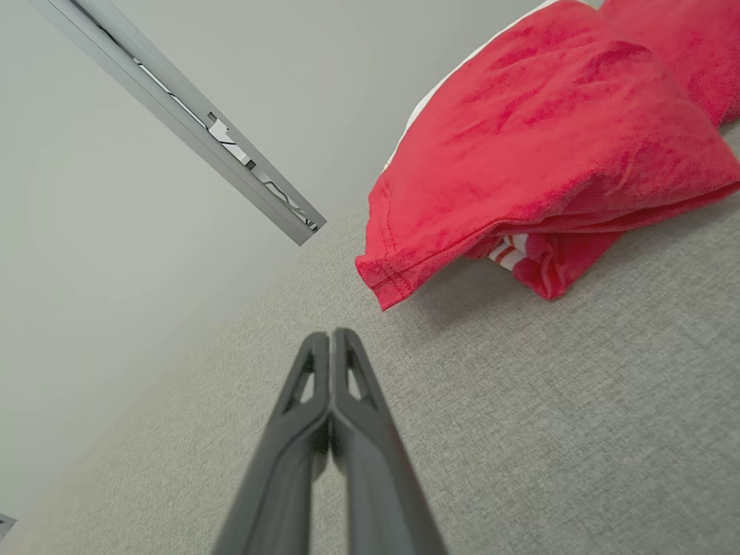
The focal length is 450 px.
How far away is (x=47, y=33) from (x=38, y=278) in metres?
0.373

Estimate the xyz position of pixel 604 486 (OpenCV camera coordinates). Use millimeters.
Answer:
(77, 69, 154)

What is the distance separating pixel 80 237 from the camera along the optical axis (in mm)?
650

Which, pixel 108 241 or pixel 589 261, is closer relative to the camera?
pixel 589 261

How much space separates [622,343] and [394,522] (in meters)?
0.151

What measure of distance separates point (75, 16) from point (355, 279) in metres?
0.505

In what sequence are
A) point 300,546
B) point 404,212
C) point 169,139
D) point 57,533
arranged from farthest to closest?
point 169,139 > point 57,533 > point 404,212 > point 300,546

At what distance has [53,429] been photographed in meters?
0.811

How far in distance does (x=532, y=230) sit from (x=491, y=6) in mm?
582

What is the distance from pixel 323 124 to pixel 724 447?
2.054ft

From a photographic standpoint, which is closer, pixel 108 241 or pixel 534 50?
pixel 534 50

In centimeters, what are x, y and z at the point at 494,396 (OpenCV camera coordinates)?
(5.3, 5.1, 19.8)

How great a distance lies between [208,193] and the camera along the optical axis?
67.1cm

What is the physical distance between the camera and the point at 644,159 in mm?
176

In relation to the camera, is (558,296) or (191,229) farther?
(191,229)

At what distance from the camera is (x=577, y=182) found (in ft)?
0.561

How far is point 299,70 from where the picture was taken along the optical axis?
0.621 meters

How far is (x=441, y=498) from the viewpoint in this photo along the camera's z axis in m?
0.184

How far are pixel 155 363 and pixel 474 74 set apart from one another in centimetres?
75.9

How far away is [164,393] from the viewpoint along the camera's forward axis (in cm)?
43.3

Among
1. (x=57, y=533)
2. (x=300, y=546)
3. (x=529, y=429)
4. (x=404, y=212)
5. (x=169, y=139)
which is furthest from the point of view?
(x=169, y=139)

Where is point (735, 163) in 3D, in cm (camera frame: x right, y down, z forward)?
(14.2, -4.5, 18.2)

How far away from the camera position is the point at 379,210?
0.257 meters
